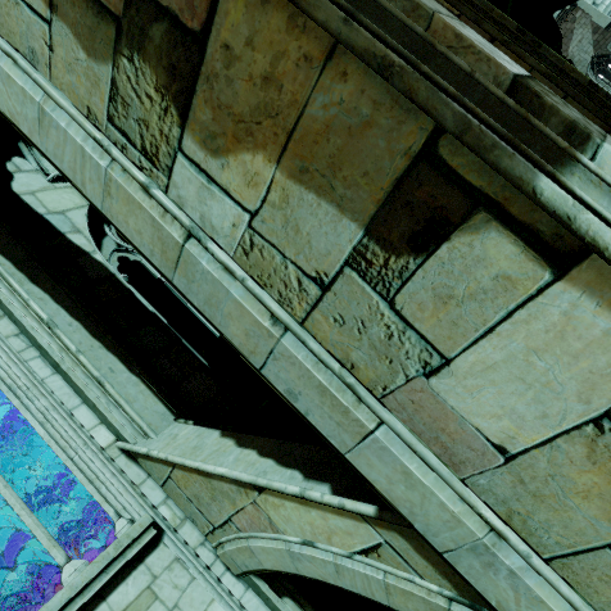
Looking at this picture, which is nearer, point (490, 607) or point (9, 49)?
point (490, 607)

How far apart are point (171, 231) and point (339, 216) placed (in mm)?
1320

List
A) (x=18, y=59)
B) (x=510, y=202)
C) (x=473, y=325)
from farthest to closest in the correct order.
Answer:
(x=18, y=59), (x=473, y=325), (x=510, y=202)

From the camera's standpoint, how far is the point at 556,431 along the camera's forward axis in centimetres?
207

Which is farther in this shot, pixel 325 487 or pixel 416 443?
pixel 325 487

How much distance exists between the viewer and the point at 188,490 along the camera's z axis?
479cm

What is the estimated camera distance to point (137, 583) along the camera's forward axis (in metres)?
4.55

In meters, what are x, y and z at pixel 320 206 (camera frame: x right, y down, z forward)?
(0.07, -0.53, 2.31)

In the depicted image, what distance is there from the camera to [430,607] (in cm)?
311

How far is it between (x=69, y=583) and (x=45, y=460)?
675cm

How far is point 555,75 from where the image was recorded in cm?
626

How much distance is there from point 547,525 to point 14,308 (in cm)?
656

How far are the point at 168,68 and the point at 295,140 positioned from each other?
95 centimetres

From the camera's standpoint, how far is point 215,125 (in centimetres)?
249

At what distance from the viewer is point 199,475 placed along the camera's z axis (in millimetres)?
4459

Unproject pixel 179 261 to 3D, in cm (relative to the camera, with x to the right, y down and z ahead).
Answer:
(-93, -31, 301)

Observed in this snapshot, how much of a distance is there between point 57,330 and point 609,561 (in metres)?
6.17

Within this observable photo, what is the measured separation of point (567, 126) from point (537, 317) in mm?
779

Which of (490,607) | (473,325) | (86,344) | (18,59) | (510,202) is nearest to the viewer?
(510,202)

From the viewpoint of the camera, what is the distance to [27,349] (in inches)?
221

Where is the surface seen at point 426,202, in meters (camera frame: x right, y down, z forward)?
(0.56, -0.47, 2.01)

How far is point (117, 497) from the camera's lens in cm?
511

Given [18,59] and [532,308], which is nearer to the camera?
[532,308]
